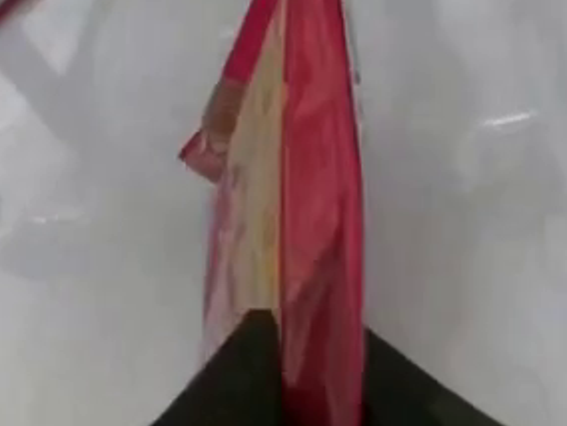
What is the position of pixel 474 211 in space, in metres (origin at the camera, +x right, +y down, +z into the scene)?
(0.052, 0.000, 0.184)

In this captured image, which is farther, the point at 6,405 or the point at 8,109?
the point at 8,109

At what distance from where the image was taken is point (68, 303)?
211 millimetres

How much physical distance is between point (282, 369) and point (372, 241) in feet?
0.360

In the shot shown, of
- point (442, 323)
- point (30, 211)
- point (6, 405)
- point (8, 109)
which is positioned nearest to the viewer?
point (442, 323)

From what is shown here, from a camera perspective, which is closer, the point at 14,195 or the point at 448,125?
the point at 448,125

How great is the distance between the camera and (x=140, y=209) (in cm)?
22.5

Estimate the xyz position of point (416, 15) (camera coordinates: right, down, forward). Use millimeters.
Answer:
(46, -70, 235)

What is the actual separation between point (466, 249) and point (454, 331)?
24 millimetres

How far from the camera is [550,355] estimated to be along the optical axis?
15.6 centimetres

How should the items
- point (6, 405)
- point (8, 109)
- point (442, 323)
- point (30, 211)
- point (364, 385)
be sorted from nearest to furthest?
point (364, 385)
point (442, 323)
point (6, 405)
point (30, 211)
point (8, 109)

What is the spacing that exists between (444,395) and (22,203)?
0.697 ft

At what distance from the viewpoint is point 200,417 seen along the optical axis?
66mm

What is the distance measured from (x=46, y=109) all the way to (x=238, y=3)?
96 mm

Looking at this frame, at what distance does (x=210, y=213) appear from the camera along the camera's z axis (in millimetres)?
213

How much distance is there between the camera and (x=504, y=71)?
0.207m

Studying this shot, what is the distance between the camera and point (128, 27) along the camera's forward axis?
29.1cm

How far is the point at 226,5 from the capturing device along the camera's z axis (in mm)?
276

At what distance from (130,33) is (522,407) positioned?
0.224 m

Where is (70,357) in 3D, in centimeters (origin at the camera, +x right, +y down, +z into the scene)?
(-6.8, 4.6, 19.8)

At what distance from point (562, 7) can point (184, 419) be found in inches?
7.79

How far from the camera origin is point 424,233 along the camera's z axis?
0.605 feet

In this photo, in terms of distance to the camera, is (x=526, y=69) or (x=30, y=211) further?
(x=30, y=211)
